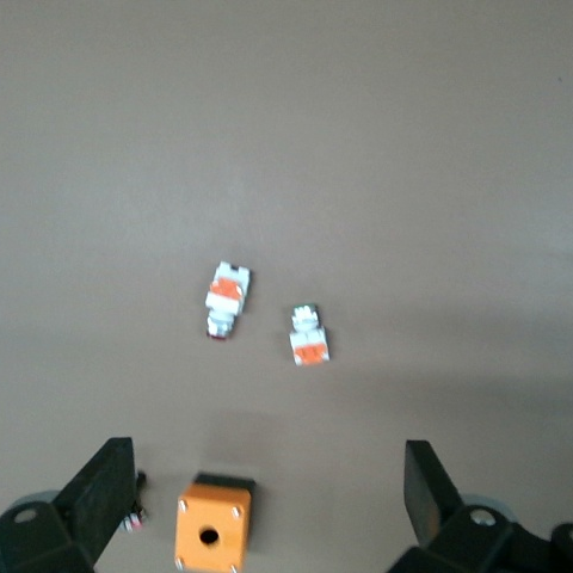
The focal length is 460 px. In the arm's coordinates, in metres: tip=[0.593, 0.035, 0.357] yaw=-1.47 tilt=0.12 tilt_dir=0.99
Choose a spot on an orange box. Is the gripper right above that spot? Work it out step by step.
Orange box: at (214, 512)
Spot straight below the gripper: (317, 344)
Offset right in the image ≈ -0.111 m
Offset up in the image ≈ -0.174 m
Image right, in the arm's axes = (cos(yaw), sin(yaw)) = (cos(-1.47), sin(-1.47)) = (0.101, -0.995)
Image up, in the arm's axes = (-sin(yaw), cos(yaw)) = (0.995, 0.101)
Move = offset right · image right + offset up · image up = -0.111 · (0.101, -0.995) + (-0.174) · (0.995, 0.101) = (-0.184, 0.093) m
New position = tip + move = (0.593, 0.035) + (-0.184, 0.093) = (0.409, 0.128) m
Length of the move = √((-0.184)² + 0.093²) = 0.206 m
Lined up (within 0.02 m)? 0.206 ≥ 0.02, so no
